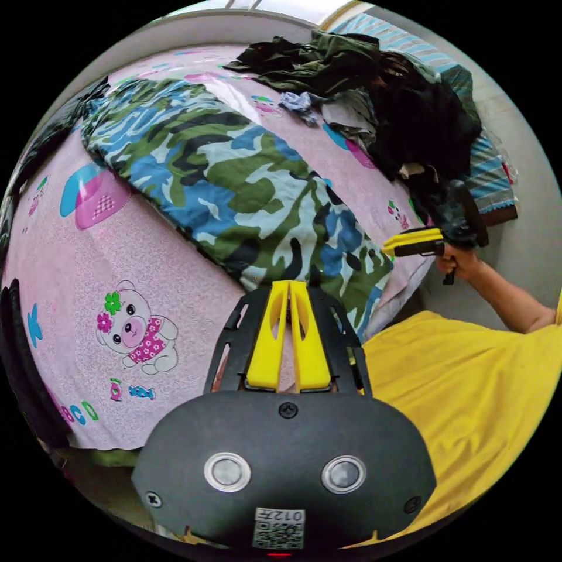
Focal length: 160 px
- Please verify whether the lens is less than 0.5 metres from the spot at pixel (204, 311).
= yes
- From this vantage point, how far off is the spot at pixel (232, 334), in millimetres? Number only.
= 81
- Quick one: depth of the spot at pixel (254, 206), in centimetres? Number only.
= 21.9
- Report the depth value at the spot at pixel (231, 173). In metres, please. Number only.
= 0.203
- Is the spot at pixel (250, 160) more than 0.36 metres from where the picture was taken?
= no
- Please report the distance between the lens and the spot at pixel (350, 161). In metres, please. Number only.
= 0.361
